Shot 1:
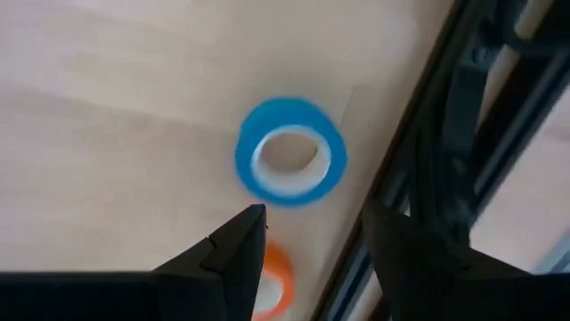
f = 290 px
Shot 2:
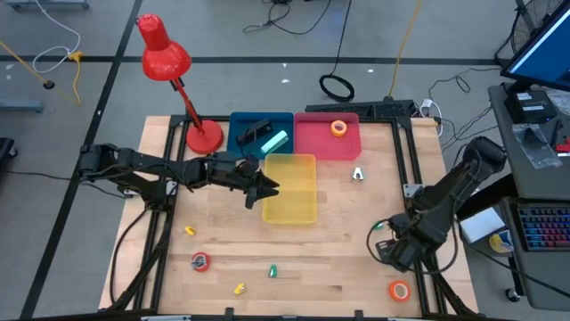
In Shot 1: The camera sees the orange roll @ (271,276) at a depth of 21 cm.
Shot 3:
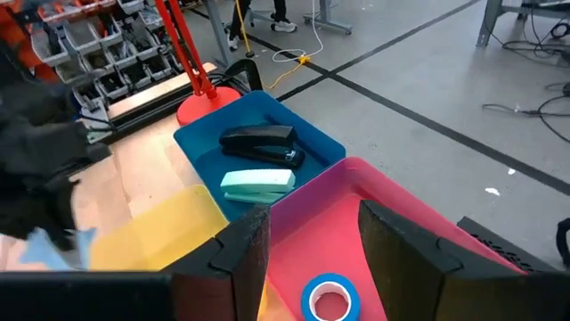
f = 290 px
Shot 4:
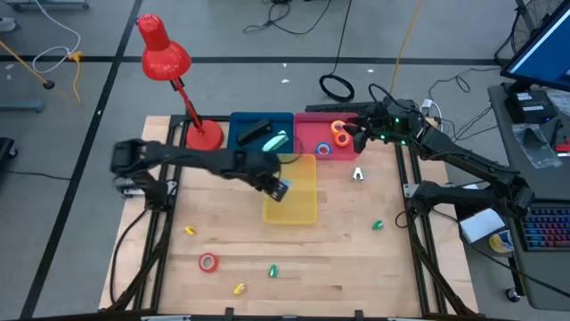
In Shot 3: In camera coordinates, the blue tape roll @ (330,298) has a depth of 32 cm.
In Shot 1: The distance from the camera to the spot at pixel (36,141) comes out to 18 cm.
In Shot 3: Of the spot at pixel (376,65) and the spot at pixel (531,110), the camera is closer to the spot at pixel (531,110).
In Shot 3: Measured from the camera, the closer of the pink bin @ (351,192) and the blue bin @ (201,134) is the pink bin.
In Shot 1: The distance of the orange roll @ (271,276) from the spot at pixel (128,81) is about 16 cm.
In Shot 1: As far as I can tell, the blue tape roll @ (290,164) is 19 cm from the camera.
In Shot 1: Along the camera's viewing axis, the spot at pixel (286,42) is 16 cm out.
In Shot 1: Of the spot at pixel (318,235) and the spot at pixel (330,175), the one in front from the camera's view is the spot at pixel (330,175).
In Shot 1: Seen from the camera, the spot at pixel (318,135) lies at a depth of 16 cm.
